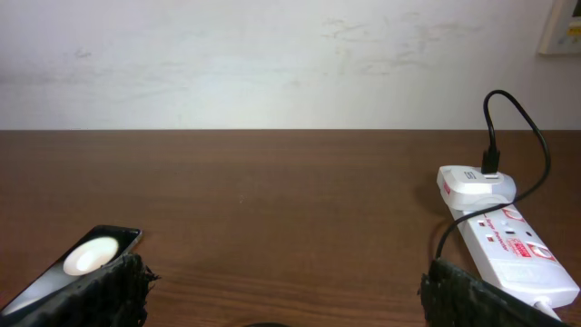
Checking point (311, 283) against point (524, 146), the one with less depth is point (311, 283).
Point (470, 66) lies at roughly 521 millimeters from the camera.
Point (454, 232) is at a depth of 336 millimeters.
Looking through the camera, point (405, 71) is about 541 millimeters away.
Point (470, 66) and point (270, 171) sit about 401 millimeters from each other.
